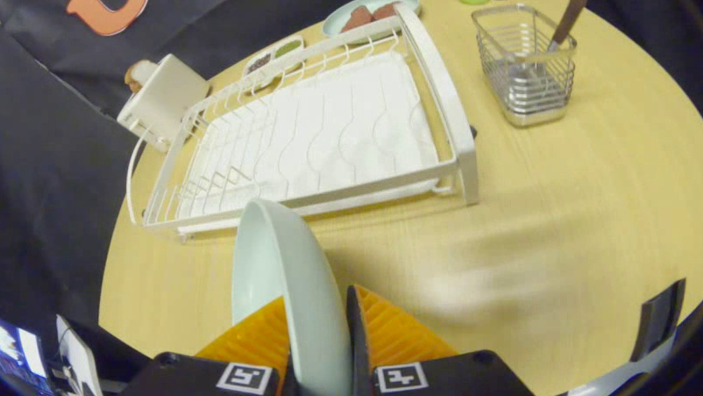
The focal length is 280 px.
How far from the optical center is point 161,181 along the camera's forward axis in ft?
1.155

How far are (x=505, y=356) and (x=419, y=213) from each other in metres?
0.176

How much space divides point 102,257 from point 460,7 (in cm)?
125.1

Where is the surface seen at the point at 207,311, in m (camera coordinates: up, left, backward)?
(-0.172, 0.181, -0.303)

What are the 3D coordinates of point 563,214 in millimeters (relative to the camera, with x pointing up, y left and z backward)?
(-22, -191, -200)

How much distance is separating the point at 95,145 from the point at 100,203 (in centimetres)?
24.5

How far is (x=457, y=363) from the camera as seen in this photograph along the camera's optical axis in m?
0.071

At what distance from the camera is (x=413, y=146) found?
0.290 m

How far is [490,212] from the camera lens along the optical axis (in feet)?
0.765

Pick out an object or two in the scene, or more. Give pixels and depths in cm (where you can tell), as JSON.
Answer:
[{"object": "small dish", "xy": [271, 54]}, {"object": "bench", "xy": [550, 225], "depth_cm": 20.2}, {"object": "plate", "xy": [287, 295]}, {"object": "spoon", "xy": [571, 10]}, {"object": "white box", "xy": [162, 97], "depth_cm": 44.1}, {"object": "wire basket", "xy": [525, 67]}]

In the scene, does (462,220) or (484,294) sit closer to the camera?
(484,294)

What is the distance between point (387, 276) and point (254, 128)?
334 mm

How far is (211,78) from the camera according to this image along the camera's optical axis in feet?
2.277

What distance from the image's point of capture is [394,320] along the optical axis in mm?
111

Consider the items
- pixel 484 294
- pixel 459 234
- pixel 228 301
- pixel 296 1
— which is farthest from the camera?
pixel 296 1

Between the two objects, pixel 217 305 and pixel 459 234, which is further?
pixel 217 305

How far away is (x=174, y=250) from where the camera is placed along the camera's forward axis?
0.382 metres

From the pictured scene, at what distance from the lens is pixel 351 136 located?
0.333m
